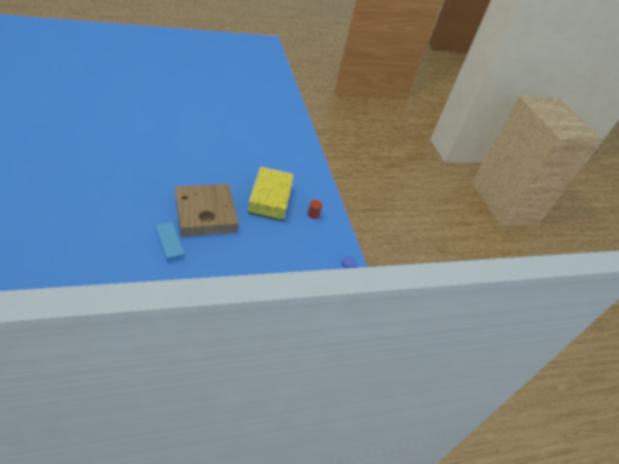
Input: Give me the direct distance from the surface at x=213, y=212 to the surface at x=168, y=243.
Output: 0.10 meters
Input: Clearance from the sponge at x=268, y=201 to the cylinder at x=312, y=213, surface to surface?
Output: 0.04 meters
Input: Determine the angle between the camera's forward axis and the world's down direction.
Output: 45°
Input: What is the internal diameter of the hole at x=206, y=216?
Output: 0.03 meters
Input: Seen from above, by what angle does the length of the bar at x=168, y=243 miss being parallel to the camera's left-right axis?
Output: 64°
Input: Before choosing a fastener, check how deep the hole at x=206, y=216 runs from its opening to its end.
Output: 0.02 meters
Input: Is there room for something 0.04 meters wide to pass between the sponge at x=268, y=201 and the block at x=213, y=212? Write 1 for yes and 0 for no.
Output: 0
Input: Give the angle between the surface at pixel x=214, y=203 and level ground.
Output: 0°
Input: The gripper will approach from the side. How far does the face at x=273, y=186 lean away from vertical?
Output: 90°
